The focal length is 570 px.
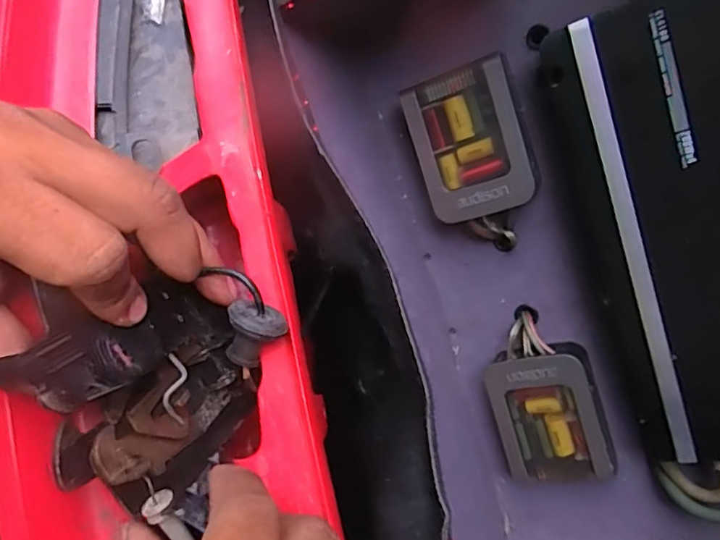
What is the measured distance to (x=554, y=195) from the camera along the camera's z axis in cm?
49.6

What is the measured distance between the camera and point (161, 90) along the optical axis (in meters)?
0.33

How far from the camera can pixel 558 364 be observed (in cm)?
49.8

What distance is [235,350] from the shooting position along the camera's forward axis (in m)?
0.26

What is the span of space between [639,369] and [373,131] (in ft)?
1.03

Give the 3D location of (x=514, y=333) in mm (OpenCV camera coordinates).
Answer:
(144, 59, 533)

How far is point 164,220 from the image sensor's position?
0.700 feet

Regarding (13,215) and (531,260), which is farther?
(531,260)

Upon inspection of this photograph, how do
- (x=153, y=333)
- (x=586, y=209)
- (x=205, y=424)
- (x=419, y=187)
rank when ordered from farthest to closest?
(x=419, y=187), (x=586, y=209), (x=205, y=424), (x=153, y=333)

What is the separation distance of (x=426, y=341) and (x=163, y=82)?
31.1cm

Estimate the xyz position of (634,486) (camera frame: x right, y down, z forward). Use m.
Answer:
(0.254, 0.200, 0.529)

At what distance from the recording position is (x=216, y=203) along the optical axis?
38.4cm

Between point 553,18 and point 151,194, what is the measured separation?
0.38m

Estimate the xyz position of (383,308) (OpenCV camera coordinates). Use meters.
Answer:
(0.012, 0.020, 0.289)

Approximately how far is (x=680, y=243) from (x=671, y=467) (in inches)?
7.93

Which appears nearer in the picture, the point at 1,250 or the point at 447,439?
the point at 1,250

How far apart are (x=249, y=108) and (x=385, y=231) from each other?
9.04 inches

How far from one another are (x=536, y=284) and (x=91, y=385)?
40.3 centimetres

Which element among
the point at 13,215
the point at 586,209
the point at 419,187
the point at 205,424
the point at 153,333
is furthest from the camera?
the point at 419,187

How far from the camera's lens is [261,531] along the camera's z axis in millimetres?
189

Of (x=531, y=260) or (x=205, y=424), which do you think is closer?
(x=205, y=424)

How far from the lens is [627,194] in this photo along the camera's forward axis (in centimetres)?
42.9

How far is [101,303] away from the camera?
0.21 meters
